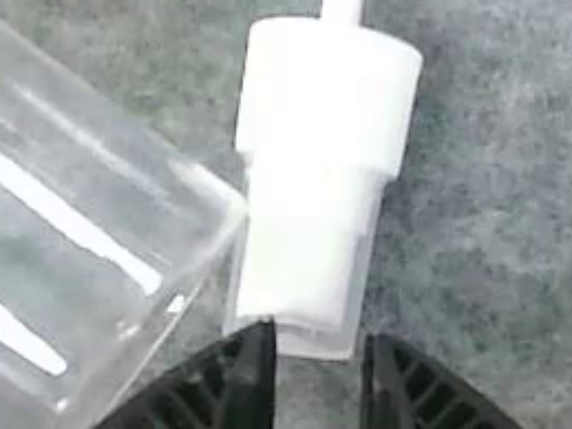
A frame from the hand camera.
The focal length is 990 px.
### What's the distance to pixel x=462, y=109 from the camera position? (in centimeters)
It's roughly 14.2 cm from the lens.

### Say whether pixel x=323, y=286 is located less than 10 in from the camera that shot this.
Yes.

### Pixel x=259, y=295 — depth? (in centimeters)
I'd say 13.0 cm.

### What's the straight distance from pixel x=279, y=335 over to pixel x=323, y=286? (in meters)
Straight line: 0.009 m.

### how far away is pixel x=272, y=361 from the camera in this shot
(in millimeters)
Looks like 124 mm.

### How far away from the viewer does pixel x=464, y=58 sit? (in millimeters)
Close to 143 mm.

